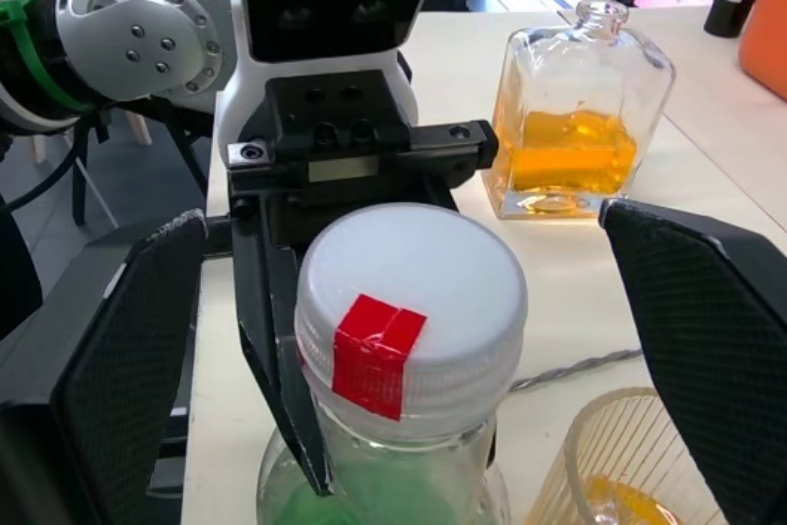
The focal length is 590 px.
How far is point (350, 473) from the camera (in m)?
0.099
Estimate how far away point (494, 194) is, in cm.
41.2
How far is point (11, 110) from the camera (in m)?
0.262
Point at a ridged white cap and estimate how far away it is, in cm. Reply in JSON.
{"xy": [409, 313], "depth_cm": 8.1}
